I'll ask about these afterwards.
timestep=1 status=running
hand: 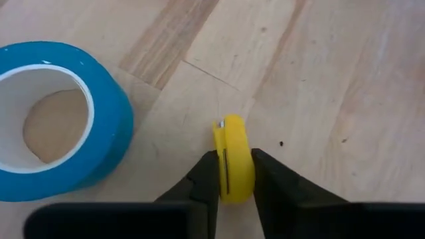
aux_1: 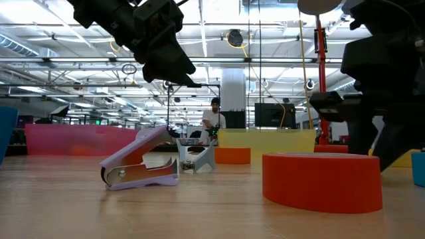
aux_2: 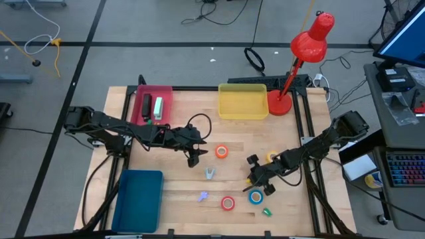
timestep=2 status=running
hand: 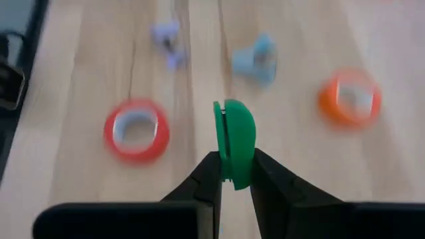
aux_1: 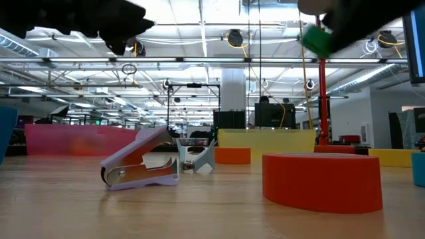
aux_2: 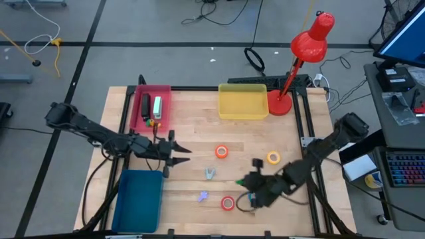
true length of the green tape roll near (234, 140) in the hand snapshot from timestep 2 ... 4 cm
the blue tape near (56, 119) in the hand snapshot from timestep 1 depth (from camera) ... 10 cm
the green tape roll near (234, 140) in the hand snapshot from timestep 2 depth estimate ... 9 cm
